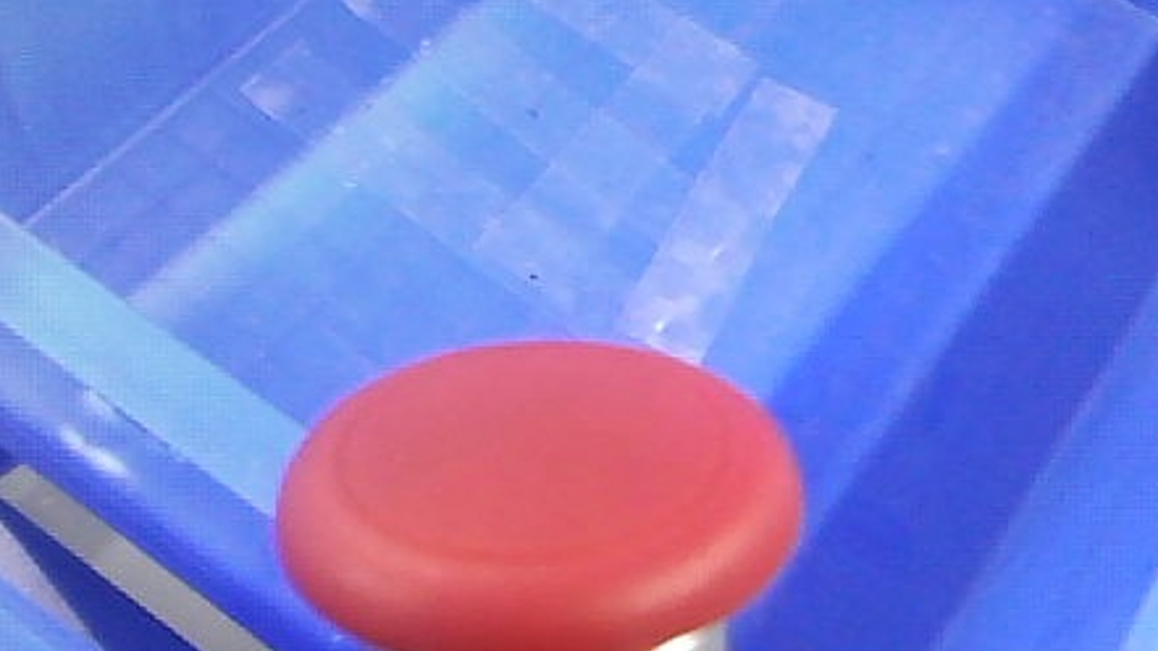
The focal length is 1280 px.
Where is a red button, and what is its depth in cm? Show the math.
Pixel: (542, 507)
Endpoints: (277, 514), (802, 514)
Size in pixels = 802 - 277 = 525 px
True size ≈ 3.8 cm
Depth = focal length × true size / size in pixels = 1280 × 3.8 / 525 = 9.3 cm
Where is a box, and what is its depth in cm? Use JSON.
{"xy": [573, 187], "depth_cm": 44.1}
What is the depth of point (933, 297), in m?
0.44
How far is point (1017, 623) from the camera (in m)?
0.29
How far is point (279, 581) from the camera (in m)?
0.21
